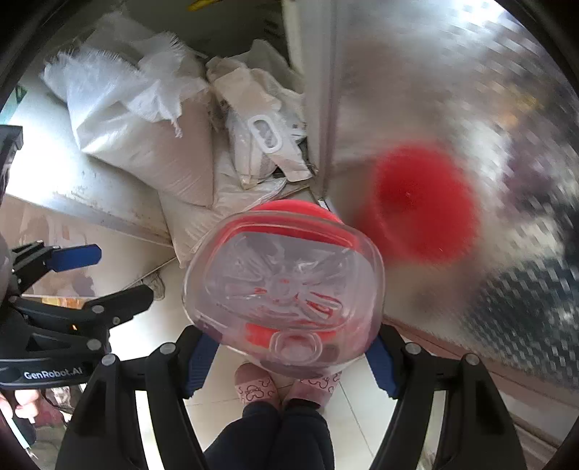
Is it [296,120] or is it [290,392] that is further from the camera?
[290,392]

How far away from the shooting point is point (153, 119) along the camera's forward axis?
0.664 feet

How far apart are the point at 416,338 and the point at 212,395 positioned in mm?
590

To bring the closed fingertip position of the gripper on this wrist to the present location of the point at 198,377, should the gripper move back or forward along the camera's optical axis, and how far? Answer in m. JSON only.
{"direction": "back", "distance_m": 0.056}

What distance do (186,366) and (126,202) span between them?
379 millimetres

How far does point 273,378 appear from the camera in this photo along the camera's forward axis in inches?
20.62

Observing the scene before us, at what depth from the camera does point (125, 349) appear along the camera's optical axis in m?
0.574

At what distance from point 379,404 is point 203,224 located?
0.669 meters

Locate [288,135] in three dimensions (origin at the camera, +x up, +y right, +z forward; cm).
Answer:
(18.5, -0.5, 33.6)

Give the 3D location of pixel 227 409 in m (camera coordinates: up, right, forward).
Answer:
(-0.498, -0.195, 0.518)

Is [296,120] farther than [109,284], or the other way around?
[109,284]

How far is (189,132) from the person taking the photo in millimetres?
282

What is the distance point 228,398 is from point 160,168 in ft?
2.042

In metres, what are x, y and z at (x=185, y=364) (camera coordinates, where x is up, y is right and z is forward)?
(-0.046, -0.041, 0.069)

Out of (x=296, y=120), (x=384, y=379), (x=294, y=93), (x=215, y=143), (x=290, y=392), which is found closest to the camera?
(x=384, y=379)

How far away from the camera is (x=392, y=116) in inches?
5.02

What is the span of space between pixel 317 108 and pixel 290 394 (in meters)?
0.598

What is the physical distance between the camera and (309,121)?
26.2cm

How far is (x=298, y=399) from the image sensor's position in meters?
0.454

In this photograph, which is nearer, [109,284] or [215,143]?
[215,143]

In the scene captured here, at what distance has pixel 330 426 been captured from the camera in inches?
19.05

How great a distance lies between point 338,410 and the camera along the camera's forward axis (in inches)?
19.33

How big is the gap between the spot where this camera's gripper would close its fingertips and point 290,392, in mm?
490

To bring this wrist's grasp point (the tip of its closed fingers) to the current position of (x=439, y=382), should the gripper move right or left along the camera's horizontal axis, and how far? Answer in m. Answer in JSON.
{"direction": "right", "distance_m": 0.056}

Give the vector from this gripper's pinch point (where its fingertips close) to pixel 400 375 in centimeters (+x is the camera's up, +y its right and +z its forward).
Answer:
(-1.1, 3.9, -6.6)

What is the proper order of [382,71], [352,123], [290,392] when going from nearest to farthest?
[382,71]
[352,123]
[290,392]

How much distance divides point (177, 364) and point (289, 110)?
345 mm
